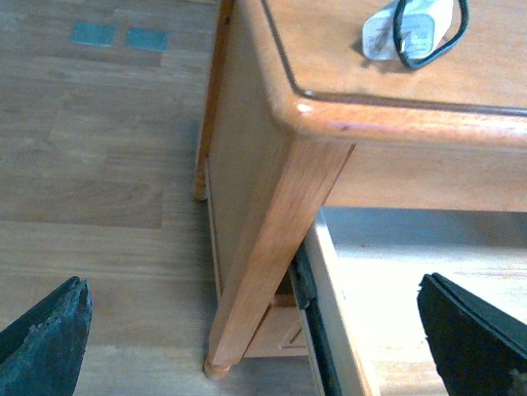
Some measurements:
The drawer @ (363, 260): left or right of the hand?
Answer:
right
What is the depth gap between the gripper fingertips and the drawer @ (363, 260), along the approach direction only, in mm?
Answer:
248 mm
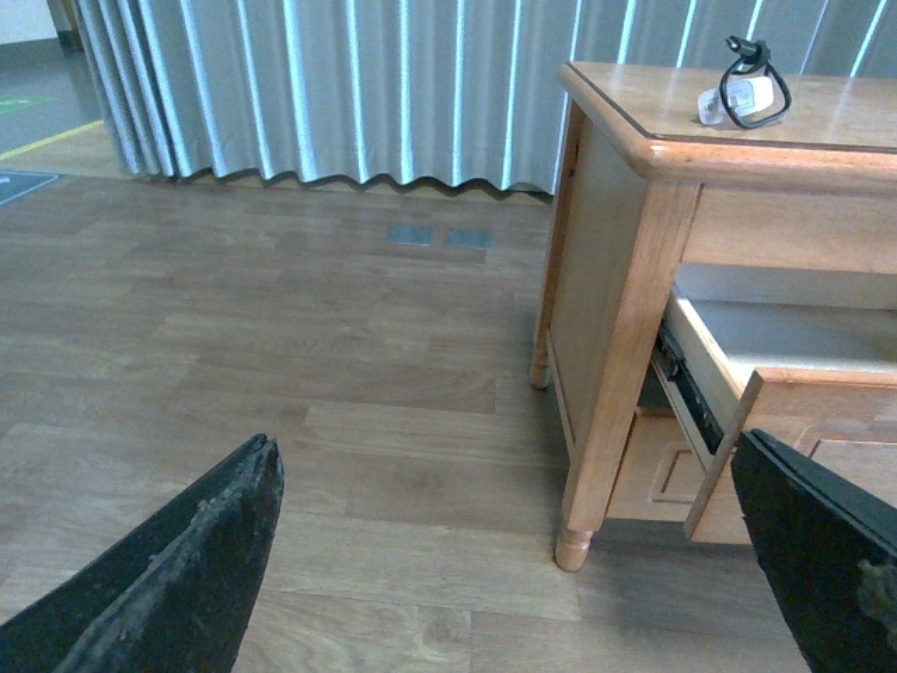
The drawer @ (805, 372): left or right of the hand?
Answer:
right
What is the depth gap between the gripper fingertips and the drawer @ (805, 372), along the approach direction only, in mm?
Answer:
184 mm
